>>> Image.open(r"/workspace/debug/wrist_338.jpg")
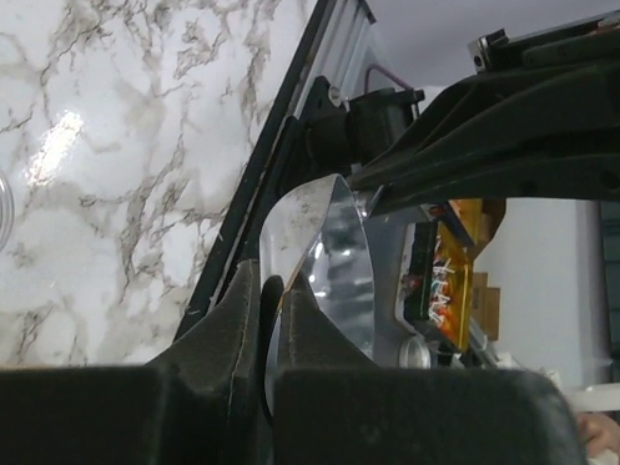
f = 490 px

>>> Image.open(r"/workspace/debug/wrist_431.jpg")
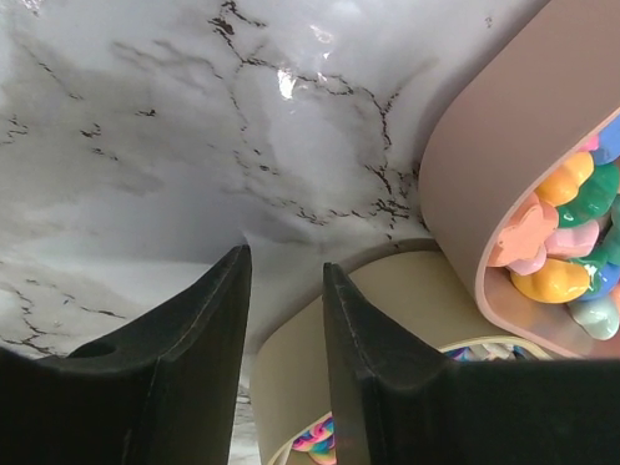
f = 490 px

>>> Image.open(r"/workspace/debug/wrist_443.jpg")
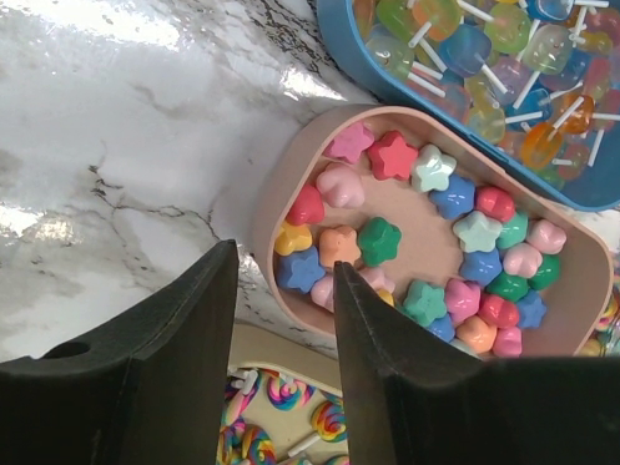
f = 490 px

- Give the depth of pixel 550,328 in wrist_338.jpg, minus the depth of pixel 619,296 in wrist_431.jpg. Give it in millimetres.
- 1845 millimetres
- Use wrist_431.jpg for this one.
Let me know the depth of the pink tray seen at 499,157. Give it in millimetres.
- 107 millimetres
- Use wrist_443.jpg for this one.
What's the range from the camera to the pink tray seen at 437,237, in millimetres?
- 259 millimetres
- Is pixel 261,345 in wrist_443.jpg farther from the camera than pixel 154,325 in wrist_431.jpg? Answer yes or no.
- yes
